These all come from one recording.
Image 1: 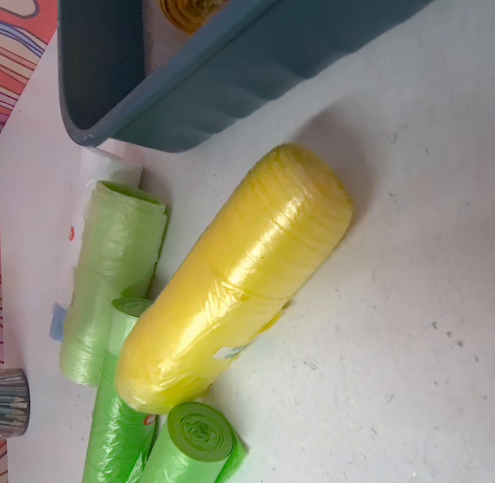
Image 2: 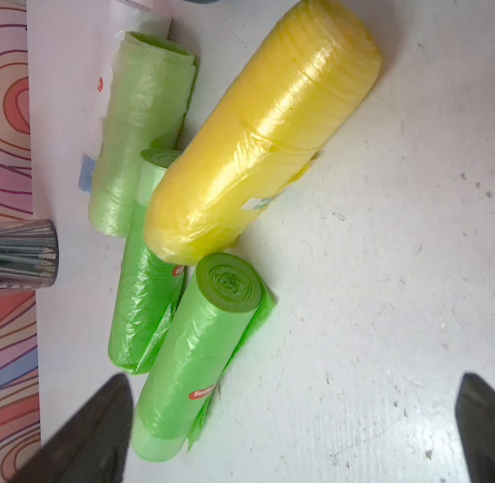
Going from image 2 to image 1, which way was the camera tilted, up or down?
Up

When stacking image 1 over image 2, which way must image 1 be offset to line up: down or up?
Up

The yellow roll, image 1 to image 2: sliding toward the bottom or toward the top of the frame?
Toward the top

